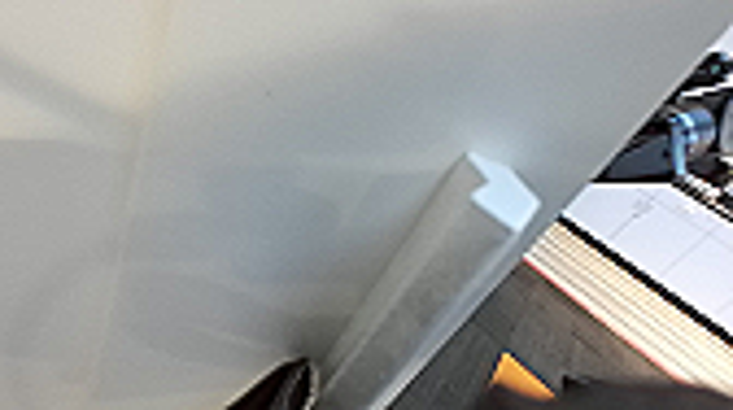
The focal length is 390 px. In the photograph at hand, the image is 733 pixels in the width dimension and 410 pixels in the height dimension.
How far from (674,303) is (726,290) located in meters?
0.34

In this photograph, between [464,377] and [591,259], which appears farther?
[591,259]

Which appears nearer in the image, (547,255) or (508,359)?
(508,359)

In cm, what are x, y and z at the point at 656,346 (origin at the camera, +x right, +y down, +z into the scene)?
(191.5, 85.0, 251.9)

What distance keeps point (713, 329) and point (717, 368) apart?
409mm

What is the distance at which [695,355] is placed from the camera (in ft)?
8.76

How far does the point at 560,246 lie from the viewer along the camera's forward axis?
3.18m

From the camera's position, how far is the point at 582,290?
8.872ft

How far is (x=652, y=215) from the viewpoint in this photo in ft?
10.41

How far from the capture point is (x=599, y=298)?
273.1cm

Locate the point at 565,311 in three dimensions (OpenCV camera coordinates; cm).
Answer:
(124.1, 58.5, 237.3)

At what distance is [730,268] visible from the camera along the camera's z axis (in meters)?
2.89

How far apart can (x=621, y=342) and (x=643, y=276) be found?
116.9 centimetres

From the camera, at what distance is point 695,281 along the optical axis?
118.97 inches

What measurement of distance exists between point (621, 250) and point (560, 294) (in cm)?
126.9

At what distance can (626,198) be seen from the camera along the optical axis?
3283mm

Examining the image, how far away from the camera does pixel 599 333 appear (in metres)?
2.35

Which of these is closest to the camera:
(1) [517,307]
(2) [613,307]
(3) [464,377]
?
(3) [464,377]

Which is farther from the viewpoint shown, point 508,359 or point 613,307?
point 613,307

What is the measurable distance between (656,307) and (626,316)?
1.896ft

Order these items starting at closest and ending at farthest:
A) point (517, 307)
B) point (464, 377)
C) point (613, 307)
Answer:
1. point (464, 377)
2. point (517, 307)
3. point (613, 307)

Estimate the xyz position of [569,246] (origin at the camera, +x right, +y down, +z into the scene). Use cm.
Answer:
(173.8, 25.6, 325.7)

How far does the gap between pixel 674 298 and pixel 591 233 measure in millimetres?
774
